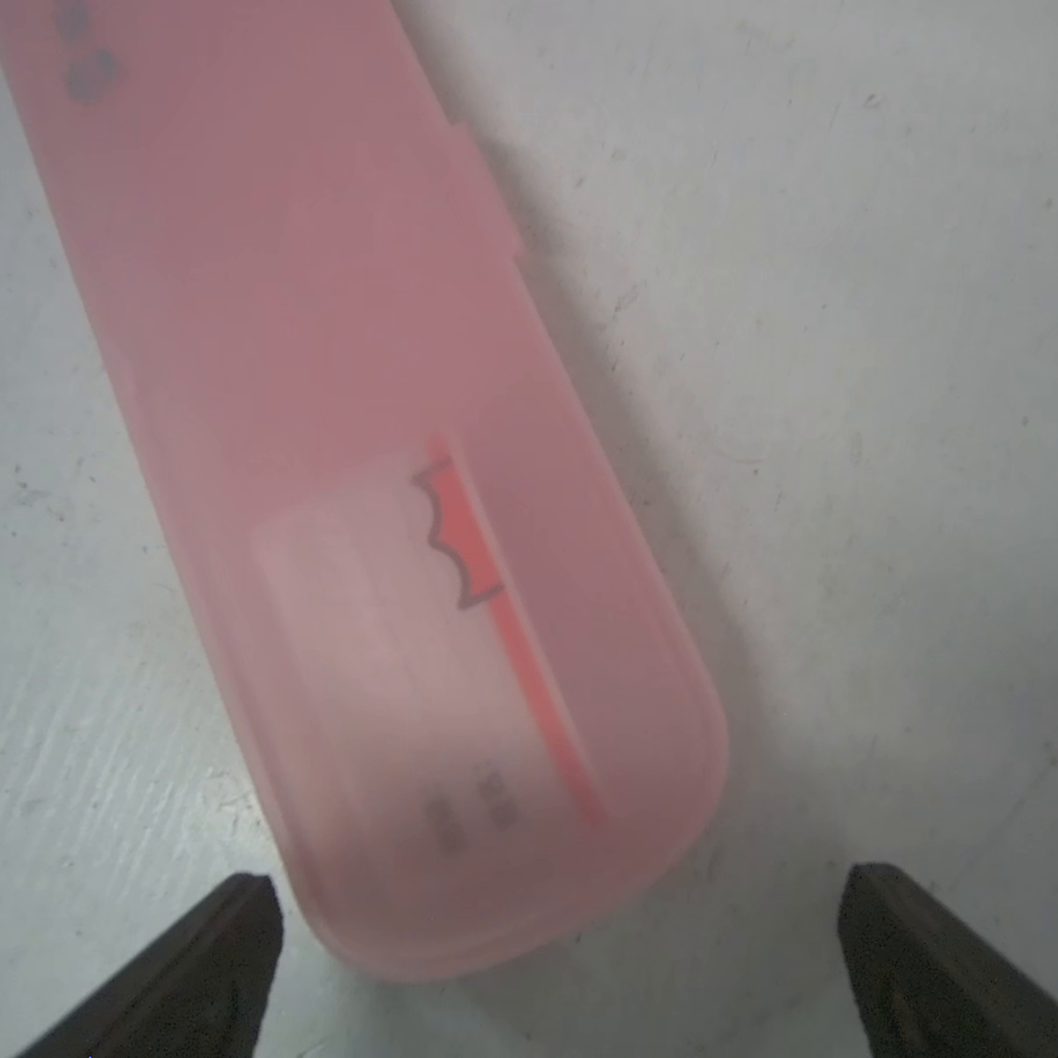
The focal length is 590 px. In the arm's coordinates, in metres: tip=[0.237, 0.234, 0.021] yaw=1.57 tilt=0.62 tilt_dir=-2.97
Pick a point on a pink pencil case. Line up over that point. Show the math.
Pink pencil case: pixel (469, 689)
Going straight down, the gripper lands at: (535, 857)
Gap right in the picture ≈ -0.012 m
Gap up in the picture ≈ 0.027 m
Picture right, in the arm's axes = (cos(yaw), sin(yaw)) = (cos(1.57), sin(1.57)) = (0.001, 1.000)
Picture up, in the arm's axes = (-sin(yaw), cos(yaw)) = (-1.000, 0.001)
Move = gap right × picture right + gap up × picture up = -0.012 × (0.001, 1.000) + 0.027 × (-1.000, 0.001) = (-0.027, -0.012) m
New position = tip + move = (0.237, 0.234) + (-0.027, -0.012) = (0.210, 0.222) m
Length of the move = √((-0.027)² + (-0.012)²) = 0.030 m
Lined up before moving (within 0.02 m)? 0.030 ≥ 0.02, so no
